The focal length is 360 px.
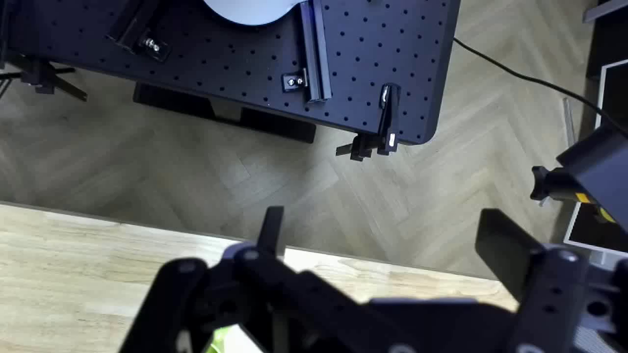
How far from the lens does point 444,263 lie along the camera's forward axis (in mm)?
1437

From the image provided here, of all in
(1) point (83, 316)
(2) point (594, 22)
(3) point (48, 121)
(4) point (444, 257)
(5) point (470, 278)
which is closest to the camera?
(1) point (83, 316)

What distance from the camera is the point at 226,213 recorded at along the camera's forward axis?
49.07 inches

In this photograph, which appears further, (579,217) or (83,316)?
(579,217)

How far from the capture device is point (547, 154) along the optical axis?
1.55 metres

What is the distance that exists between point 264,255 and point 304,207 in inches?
46.97

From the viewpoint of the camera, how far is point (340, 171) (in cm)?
133.4

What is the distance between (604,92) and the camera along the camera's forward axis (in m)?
1.52

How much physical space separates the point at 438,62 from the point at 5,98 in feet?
4.16

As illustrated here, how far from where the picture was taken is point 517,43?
5.024 ft

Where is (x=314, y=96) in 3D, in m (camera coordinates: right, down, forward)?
(-0.001, -0.118, 0.519)

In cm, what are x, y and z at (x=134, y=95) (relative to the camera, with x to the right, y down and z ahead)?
(-58.3, -26.6, 116.0)

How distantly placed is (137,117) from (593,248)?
5.802 ft

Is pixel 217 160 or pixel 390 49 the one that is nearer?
pixel 390 49

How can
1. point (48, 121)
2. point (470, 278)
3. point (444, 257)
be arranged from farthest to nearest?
point (444, 257)
point (48, 121)
point (470, 278)

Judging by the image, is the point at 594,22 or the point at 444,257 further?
the point at 594,22

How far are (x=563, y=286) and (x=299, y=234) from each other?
123.0cm

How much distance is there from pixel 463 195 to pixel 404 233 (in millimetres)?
296

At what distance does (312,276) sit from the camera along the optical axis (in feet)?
0.32

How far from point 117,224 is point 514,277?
55.4 centimetres

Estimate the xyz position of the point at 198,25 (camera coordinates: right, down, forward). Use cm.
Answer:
(-16.5, -21.6, 50.9)

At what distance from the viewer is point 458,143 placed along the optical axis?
4.748 feet

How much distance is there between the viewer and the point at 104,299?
0.54 meters
